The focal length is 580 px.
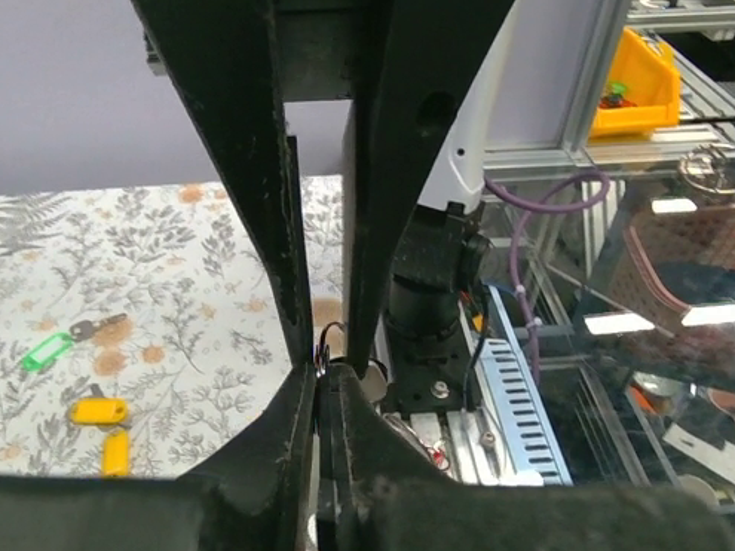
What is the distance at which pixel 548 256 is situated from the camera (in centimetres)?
63.1

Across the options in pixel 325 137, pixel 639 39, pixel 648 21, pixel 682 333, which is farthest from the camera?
pixel 648 21

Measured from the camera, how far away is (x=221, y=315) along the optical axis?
0.549 meters

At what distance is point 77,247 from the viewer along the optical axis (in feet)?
2.035

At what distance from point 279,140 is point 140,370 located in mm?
446

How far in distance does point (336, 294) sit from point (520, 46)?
38.6cm

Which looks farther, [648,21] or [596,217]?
[648,21]

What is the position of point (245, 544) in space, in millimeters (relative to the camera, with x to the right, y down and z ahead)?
(-9, 21, 43)

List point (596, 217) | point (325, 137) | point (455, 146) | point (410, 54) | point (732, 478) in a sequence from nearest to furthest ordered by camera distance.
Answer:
point (410, 54) < point (455, 146) < point (732, 478) < point (596, 217) < point (325, 137)

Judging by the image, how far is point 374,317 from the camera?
14.1 cm

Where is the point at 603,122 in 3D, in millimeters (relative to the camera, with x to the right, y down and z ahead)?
(310, -201, 789)

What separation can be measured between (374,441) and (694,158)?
32.35 inches

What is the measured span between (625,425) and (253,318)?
0.337 meters

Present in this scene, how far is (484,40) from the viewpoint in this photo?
0.315 feet

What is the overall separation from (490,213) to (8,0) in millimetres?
577

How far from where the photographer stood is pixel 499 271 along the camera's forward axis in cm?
61.1

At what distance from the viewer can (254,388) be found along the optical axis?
48.6 centimetres

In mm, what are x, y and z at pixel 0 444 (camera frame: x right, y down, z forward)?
(-294, 136, 436)

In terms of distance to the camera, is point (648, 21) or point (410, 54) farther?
point (648, 21)

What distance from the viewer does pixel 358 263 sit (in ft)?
0.429

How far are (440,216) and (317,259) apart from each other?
21.7 cm

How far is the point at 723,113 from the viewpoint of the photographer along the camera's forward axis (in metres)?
0.884

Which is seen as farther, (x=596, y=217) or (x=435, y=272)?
(x=596, y=217)
